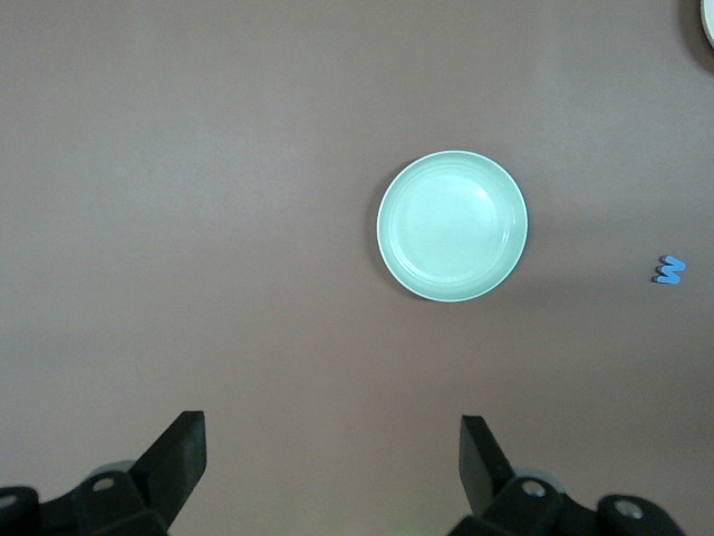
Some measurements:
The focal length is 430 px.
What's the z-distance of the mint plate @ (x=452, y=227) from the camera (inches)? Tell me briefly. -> From the lens, the mint plate @ (x=452, y=227) is about 23.2 in away.
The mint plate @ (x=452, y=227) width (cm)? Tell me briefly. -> The true width of the mint plate @ (x=452, y=227) is 20.1 cm.
